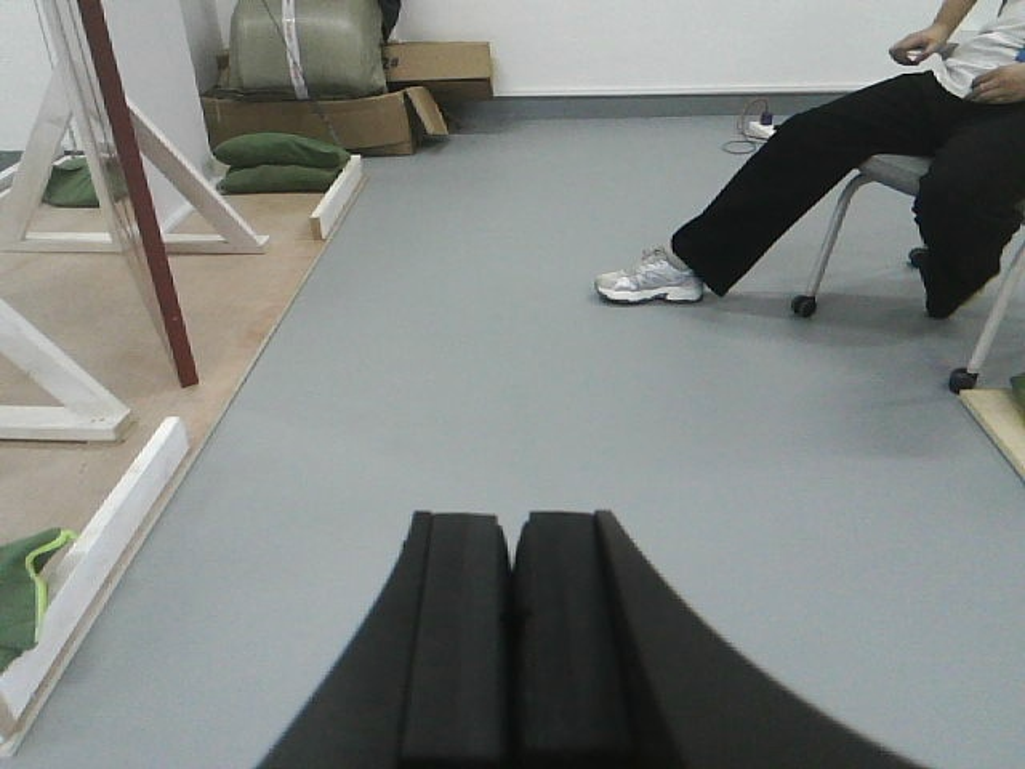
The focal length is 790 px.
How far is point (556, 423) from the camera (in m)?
1.68
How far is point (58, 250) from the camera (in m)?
2.49
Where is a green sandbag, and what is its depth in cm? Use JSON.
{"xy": [268, 148], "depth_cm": 287.2}
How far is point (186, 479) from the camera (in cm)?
154.8
